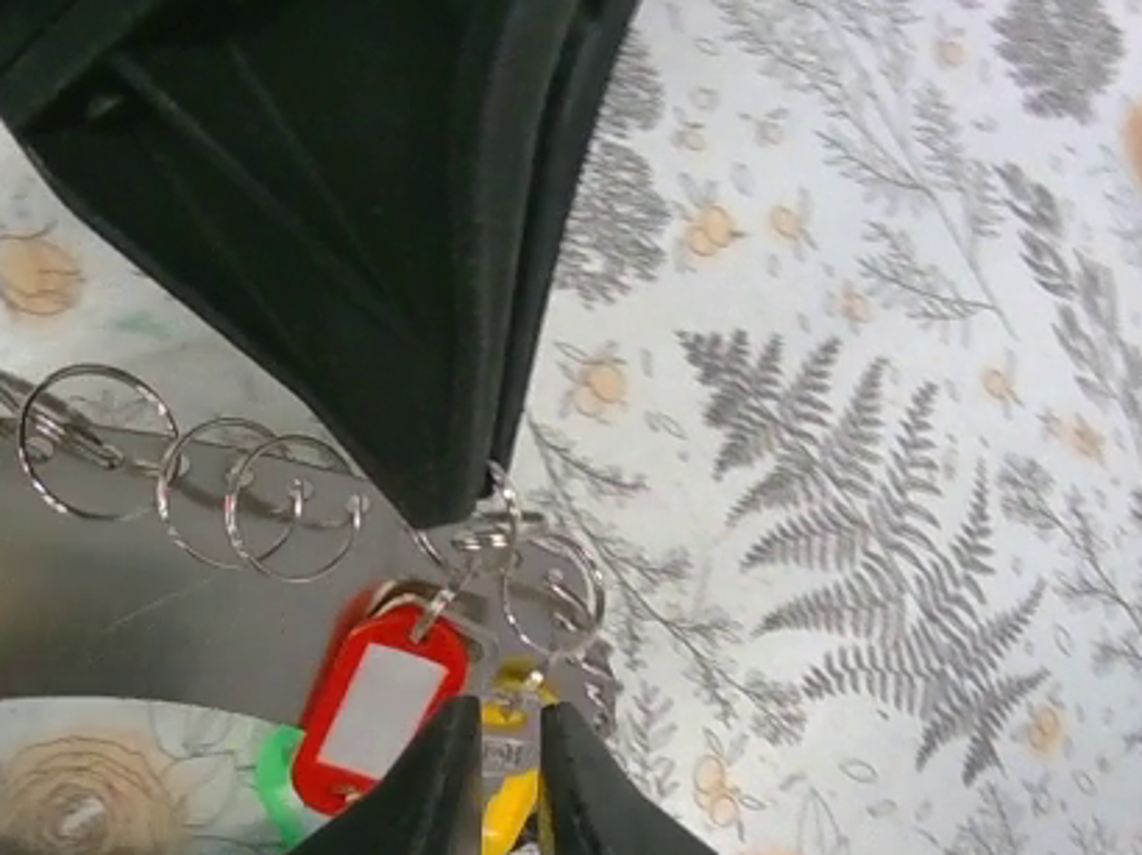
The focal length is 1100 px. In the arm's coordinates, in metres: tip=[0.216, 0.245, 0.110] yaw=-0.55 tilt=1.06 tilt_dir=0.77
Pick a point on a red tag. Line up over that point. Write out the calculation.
Red tag: at (357, 744)
Spot straight below the gripper: (369, 731)
Offset right in the image ≈ -0.002 m
Offset up in the image ≈ -0.002 m
Image right, in the arm's axes = (cos(yaw), sin(yaw)) = (cos(-0.55), sin(-0.55)) = (0.853, -0.523)
Image up, in the arm's axes = (-sin(yaw), cos(yaw)) = (0.523, 0.853)
Move = offset right * image right + offset up * image up = -0.002 * (0.853, -0.523) + (-0.002) * (0.523, 0.853) = (-0.003, -0.001) m
New position = tip + move = (0.216, 0.245) + (-0.003, -0.001) = (0.213, 0.244) m
Distance to move = sqrt((-0.003)^2 + (-0.001)^2) = 0.003 m
Lined up already (within 0.02 m)? 0.003 < 0.02, so yes
